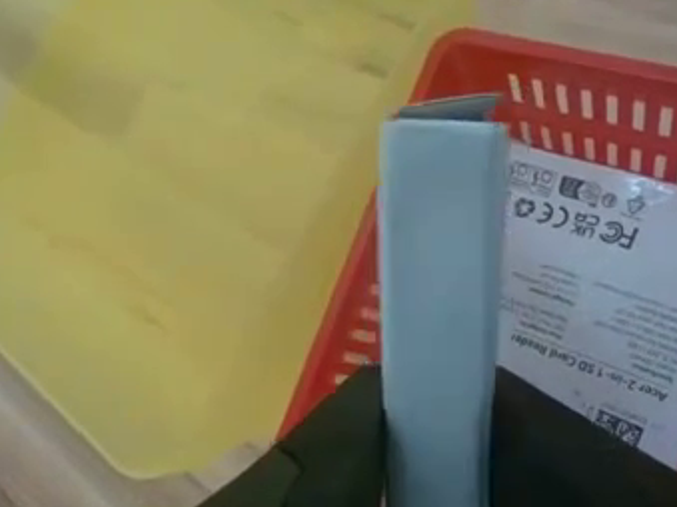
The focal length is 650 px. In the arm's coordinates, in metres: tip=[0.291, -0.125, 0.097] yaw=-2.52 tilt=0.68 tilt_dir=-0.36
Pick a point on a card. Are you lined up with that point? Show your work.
Card: pixel (442, 342)
Where the gripper would land, going straight down: (433, 389)
Error right in the image ≈ 0.010 m
Error up in the image ≈ 0.005 m
Image right, in the arm's axes = (cos(yaw), sin(yaw)) = (cos(-2.52), sin(-2.52)) = (-0.813, -0.582)
Image up, in the arm's axes = (-sin(yaw), cos(yaw)) = (0.582, -0.813)
Move = error right × image right + error up × image up = 0.010 × (-0.813, -0.582) + 0.005 × (0.582, -0.813) = (-0.005, -0.010) m
Goal = tip + move = (0.291, -0.125) + (-0.005, -0.010) = (0.286, -0.135) m
Distance to move = √((-0.005)² + (-0.010)²) = 0.011 m
Lined up (within 0.02 m)? 0.011 < 0.02, so yes
